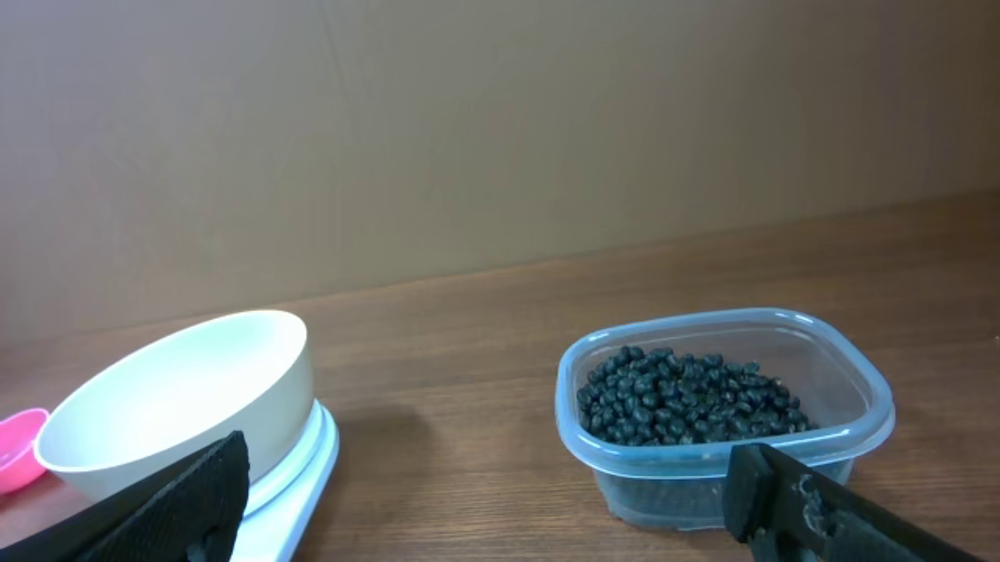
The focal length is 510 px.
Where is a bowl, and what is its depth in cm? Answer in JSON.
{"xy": [216, 380], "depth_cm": 40.5}
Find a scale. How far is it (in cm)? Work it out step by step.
Position in the image: (286, 490)
Edges: (264, 475), (318, 500)
Size in the image = √((318 − 264)² + (500 − 475)²) = 60 px
Real size ≈ 3.8 cm
Depth = focal length × real size ÷ size in the image = 510 × 3.8 ÷ 60 = 32.3 cm
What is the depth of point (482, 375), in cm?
44.2
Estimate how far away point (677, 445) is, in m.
0.255
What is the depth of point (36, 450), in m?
0.287
